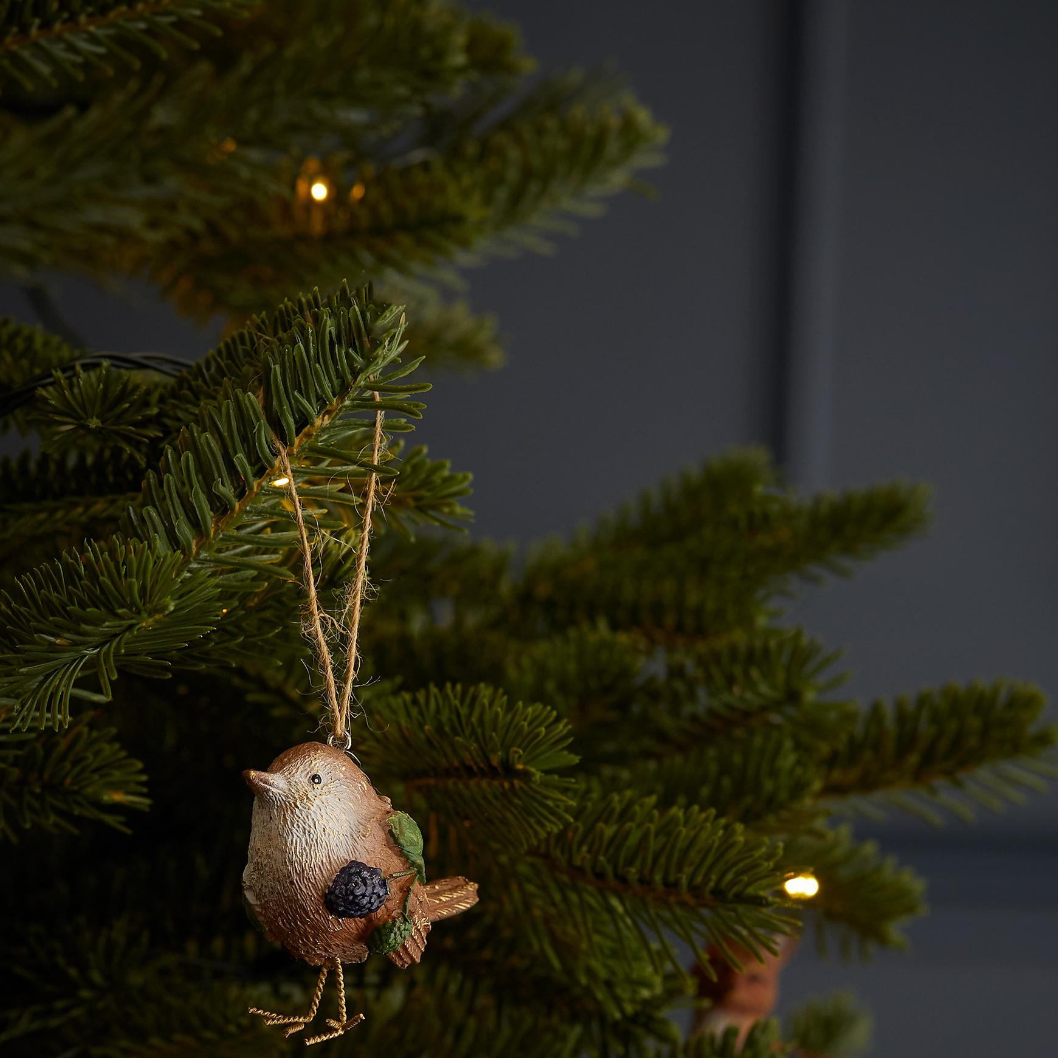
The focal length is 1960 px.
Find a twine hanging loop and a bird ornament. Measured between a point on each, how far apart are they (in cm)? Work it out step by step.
Twine hanging loop: at (353, 602), depth ≈ 44.0 cm
Bird ornament: at (338, 875), depth ≈ 42.9 cm
Gap in the image plane ≈ 6.1 cm
Depth gap = 44.0 - 42.9 = 1.1 cm
Straight-line distance = √(gap in the image plane² + depth gap²) = √(6.1² + 1.1²) = 6.2 cm
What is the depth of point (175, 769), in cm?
55.7
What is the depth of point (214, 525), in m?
0.395
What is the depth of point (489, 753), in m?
0.438
